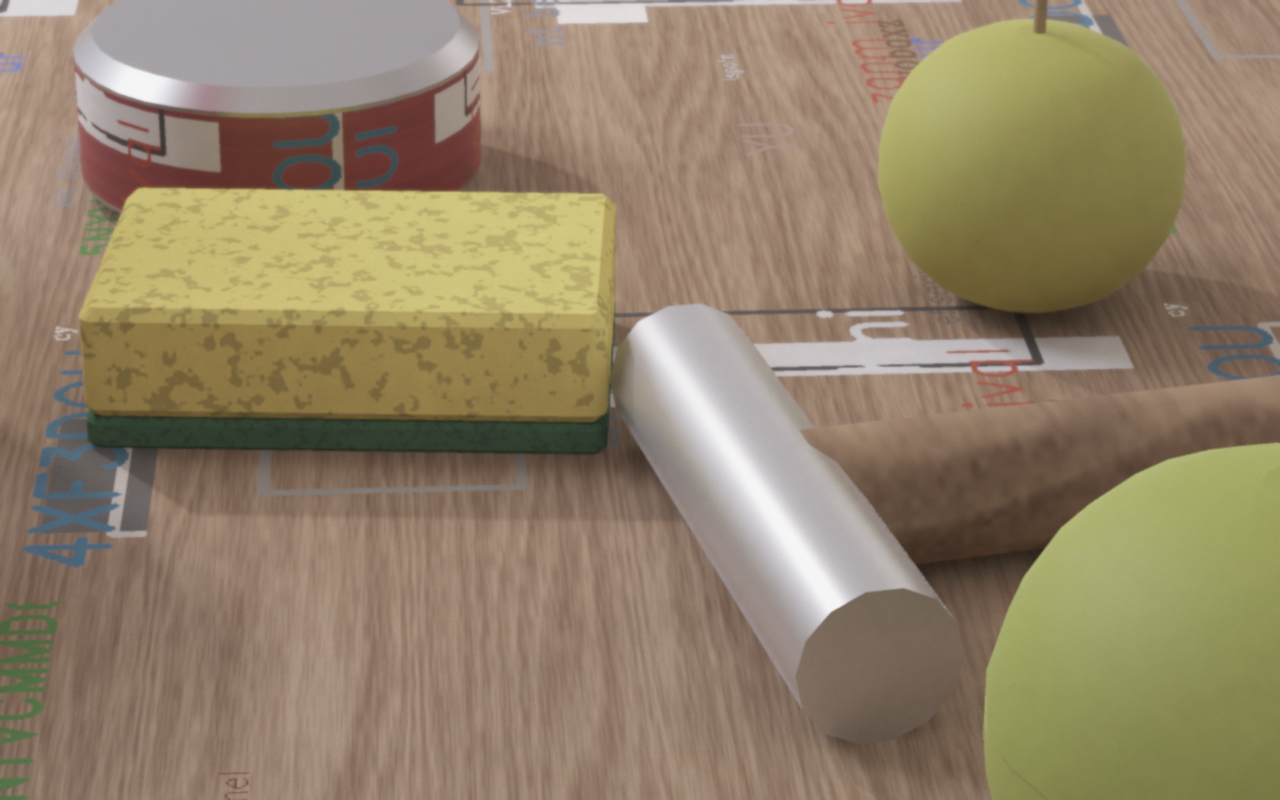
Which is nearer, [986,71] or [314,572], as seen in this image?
[314,572]

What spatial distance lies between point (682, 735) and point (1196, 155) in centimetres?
27.4

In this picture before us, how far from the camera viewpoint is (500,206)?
65.1 centimetres

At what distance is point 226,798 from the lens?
0.510m

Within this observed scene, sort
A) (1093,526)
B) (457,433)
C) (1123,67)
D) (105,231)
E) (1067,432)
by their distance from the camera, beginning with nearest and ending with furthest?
(1093,526)
(1067,432)
(457,433)
(1123,67)
(105,231)

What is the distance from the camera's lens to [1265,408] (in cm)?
57.9

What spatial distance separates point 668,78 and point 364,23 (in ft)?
0.321

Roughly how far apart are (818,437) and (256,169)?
6.78 inches

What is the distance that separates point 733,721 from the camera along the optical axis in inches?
20.93

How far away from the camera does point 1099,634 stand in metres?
0.434

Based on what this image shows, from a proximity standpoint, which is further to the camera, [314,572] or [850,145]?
[850,145]

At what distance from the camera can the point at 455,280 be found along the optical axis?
61.8 cm

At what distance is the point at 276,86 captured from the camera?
68.7cm

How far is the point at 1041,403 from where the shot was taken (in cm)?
57.7

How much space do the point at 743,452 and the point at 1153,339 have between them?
13.3 centimetres

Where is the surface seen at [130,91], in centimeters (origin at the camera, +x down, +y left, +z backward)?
(-6.2, 10.3, -69.3)

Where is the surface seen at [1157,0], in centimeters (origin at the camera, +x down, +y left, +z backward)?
(-9.9, -12.8, -84.9)

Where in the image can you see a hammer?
(875, 488)
